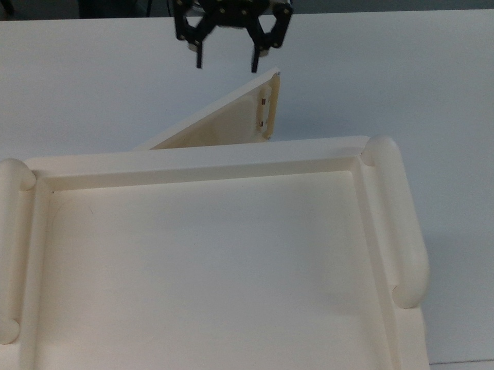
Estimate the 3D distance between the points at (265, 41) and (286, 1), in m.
0.06
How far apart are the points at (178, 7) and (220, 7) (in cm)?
5.0
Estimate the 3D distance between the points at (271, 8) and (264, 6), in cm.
1.3
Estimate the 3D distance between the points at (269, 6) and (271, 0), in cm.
0.8
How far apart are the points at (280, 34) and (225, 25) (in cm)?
6.9
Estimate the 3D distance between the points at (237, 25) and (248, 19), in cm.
2.0
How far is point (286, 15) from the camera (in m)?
0.55
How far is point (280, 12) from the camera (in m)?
0.54
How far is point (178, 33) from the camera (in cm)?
56.4
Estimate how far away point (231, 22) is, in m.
0.55
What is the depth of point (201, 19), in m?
0.56
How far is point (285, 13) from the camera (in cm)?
54.4
